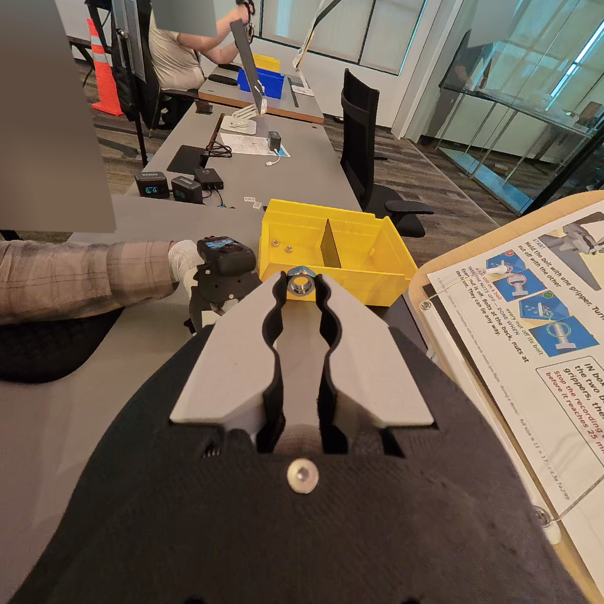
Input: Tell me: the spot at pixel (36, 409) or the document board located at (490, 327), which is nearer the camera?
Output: document board located at (490, 327)
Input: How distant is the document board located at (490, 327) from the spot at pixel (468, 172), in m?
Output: 4.699
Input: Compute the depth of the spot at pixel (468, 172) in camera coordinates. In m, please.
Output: 3.834
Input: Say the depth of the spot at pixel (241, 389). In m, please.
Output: 0.071
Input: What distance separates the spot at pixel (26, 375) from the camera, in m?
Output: 0.316
